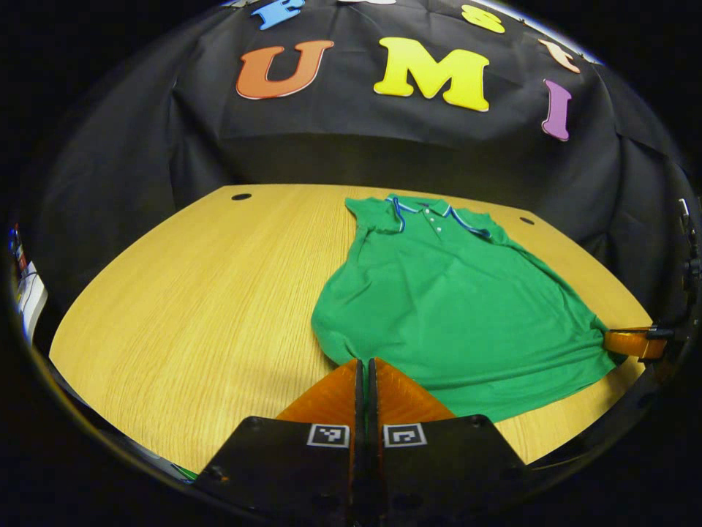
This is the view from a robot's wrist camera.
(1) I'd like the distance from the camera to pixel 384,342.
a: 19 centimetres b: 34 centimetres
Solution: a: 19 centimetres
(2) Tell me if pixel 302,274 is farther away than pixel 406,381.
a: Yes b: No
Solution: a: Yes
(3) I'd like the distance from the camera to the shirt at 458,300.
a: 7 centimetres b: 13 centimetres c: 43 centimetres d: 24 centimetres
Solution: d: 24 centimetres
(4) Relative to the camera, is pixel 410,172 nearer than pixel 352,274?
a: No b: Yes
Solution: a: No
